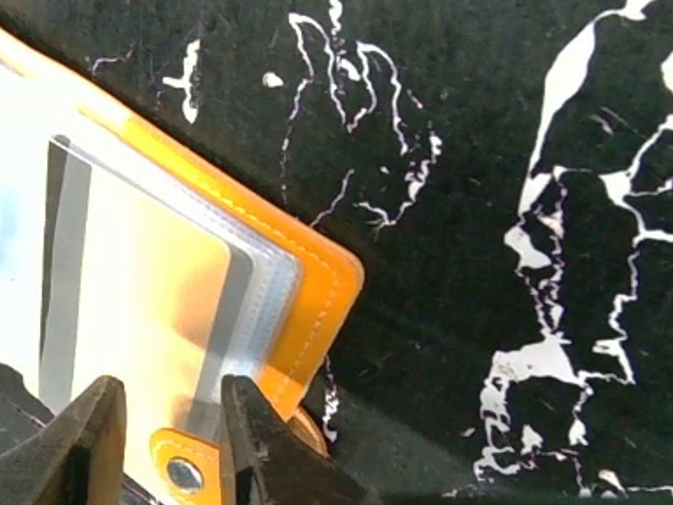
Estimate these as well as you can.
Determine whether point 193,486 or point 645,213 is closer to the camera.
point 645,213
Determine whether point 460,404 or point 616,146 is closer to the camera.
point 616,146
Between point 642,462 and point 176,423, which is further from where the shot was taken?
point 176,423
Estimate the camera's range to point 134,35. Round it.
0.15 m
